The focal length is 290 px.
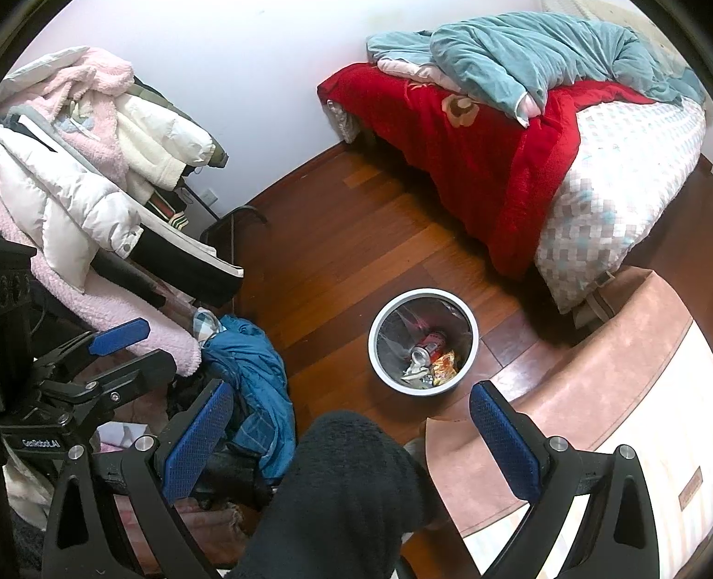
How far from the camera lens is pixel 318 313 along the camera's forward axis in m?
1.065

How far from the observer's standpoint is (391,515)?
1.066ft

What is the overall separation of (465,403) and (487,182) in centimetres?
61.4

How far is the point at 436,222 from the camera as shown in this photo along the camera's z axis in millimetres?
1087

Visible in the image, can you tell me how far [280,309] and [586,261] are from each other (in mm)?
1059

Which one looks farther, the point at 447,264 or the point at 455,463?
the point at 447,264

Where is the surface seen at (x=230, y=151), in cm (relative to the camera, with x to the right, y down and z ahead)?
(-67.6, -75.7, 131.4)

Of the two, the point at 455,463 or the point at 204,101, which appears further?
the point at 204,101

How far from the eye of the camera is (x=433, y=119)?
28.93 inches

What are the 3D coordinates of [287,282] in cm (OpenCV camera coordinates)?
(-29.6, -3.1, 120.5)

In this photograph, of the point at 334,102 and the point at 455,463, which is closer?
the point at 455,463

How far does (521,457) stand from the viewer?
0.065 metres

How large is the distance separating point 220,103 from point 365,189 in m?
0.888

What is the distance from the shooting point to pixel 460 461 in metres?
0.321

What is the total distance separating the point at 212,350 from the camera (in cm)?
78.5

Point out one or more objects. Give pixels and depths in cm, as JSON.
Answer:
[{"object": "yellow snack wrapper", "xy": [445, 363], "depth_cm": 69.6}, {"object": "crushed red can", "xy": [429, 345], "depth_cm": 71.7}, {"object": "pink-brown cloth", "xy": [584, 370], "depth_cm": 30.8}]

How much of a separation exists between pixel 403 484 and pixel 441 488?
3.61 inches

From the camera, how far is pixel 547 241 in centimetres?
57.5
